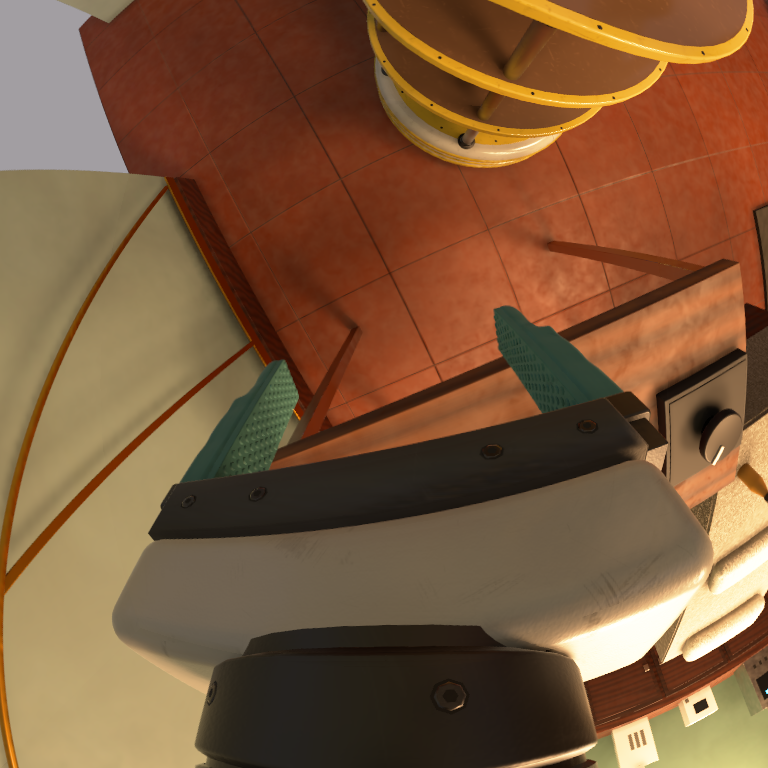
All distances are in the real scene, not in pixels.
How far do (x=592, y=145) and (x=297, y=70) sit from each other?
1.038 meters

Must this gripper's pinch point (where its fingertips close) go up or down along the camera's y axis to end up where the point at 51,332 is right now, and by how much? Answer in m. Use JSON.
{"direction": "up", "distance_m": 0.082}

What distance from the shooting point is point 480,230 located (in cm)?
107.6

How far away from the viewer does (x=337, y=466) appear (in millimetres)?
76

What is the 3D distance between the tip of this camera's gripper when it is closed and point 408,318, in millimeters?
1055

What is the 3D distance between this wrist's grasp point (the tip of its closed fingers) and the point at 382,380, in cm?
113.2

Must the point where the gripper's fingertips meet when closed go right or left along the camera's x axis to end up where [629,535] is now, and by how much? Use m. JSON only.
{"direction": "right", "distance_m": 0.032}

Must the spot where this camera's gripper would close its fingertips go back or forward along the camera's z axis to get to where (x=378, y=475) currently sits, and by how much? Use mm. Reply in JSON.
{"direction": "back", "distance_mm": 115}

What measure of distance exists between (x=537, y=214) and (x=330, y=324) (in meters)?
0.809

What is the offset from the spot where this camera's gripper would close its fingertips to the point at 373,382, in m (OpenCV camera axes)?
(-0.042, 0.010, 1.137)

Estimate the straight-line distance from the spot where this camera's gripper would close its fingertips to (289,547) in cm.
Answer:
13.7

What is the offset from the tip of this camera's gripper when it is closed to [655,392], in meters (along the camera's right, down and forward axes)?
(0.389, 0.028, 0.235)

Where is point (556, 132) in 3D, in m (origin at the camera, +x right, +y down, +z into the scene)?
(0.366, -0.534, 0.575)

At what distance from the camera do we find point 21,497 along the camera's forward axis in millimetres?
331

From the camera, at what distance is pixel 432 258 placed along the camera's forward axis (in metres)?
1.127

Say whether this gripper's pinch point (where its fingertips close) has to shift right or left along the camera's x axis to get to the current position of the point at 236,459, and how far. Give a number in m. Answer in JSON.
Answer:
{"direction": "left", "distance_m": 0.056}

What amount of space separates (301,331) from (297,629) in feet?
4.180

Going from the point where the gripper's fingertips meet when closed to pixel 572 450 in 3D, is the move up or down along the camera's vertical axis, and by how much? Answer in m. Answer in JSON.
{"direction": "down", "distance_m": 0.028}

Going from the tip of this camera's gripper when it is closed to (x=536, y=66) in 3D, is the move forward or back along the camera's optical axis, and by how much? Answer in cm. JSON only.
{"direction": "forward", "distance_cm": 17.1}

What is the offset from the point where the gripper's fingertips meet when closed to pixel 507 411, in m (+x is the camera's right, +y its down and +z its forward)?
(0.156, 0.051, 0.263)
